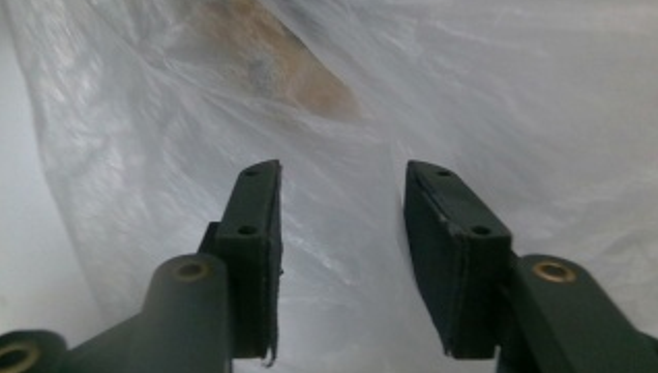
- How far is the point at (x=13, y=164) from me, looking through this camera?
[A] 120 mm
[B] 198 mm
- B
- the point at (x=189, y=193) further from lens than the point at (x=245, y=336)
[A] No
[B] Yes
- B
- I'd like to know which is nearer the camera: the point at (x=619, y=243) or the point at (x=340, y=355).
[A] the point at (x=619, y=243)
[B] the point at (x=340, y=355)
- B
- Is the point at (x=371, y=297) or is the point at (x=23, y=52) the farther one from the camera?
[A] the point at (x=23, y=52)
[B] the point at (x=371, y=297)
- A
